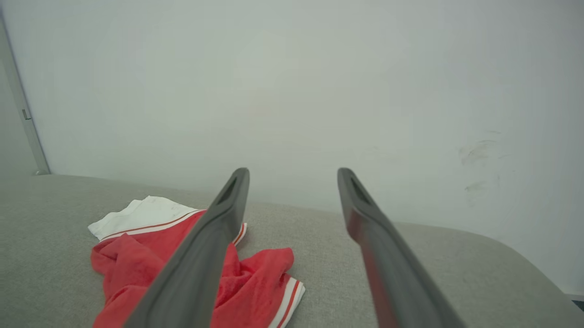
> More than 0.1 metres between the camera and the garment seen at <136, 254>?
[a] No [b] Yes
[b] Yes
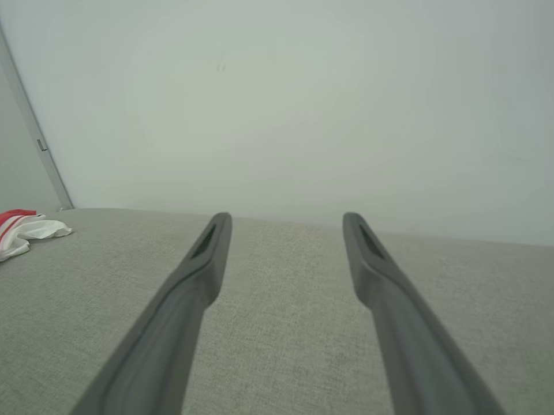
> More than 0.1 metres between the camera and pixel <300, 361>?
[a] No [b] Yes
[b] Yes
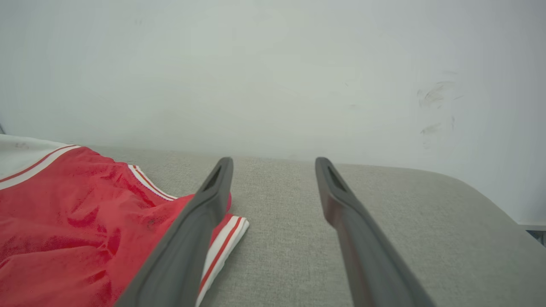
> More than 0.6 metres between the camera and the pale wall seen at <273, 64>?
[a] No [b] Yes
[a] No
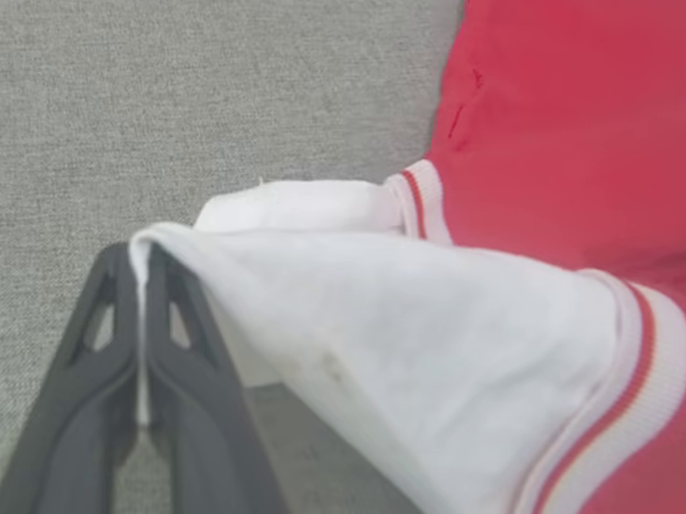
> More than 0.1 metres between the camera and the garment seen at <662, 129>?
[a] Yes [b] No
[a] Yes
